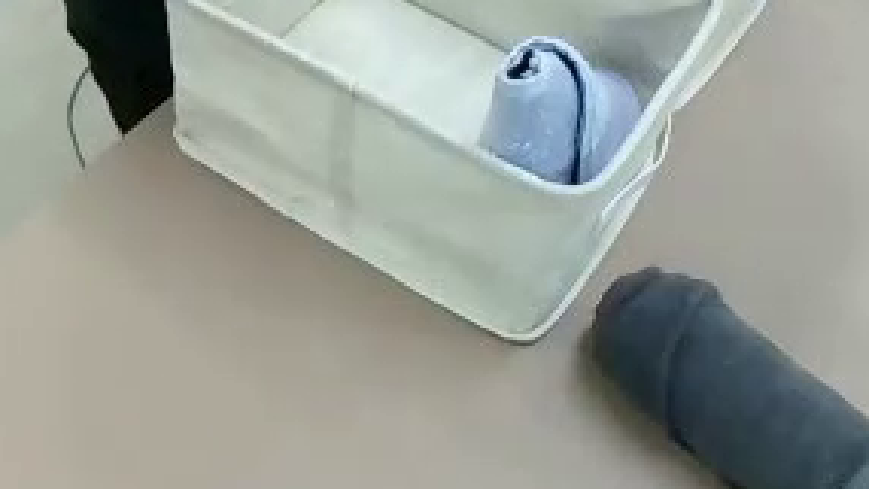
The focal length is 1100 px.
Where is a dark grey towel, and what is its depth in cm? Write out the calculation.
Location: (727, 396)
Endpoints: (706, 464), (792, 362)
Apparent span = sqrt((792 - 706)^2 + (464 - 362)^2) = 133 px
Physical span ≈ 7.4 cm
Depth = focal length * physical span / apparent span = 1100 * 7.4 / 133 = 61.2 cm
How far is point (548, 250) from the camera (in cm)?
57.7
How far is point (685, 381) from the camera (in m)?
0.58
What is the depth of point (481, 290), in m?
0.63
